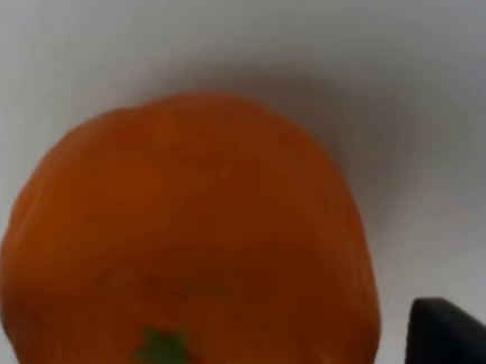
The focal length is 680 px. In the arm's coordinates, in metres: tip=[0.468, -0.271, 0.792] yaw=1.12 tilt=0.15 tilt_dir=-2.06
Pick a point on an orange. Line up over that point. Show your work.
Orange: pixel (190, 263)
Going straight down, the gripper lands at: (178, 332)
Gap right in the picture ≈ 0.001 m
Gap up in the picture ≈ 0.012 m
Picture right, in the arm's axes = (cos(yaw), sin(yaw)) = (cos(1.12), sin(1.12)) = (0.436, 0.900)
Picture up, in the arm's axes = (-sin(yaw), cos(yaw)) = (-0.900, 0.436)
Move = gap right * picture right + gap up * picture up = 0.001 * (0.436, 0.900) + 0.012 * (-0.900, 0.436) = (-0.010, 0.006) m
New position = tip + move = (0.468, -0.271) + (-0.010, 0.006) = (0.458, -0.265) m
Distance to move = sqrt((-0.010)^2 + 0.006^2) = 0.012 m
Lined up to begin with (within 0.02 m)? 0.012 < 0.02, so yes
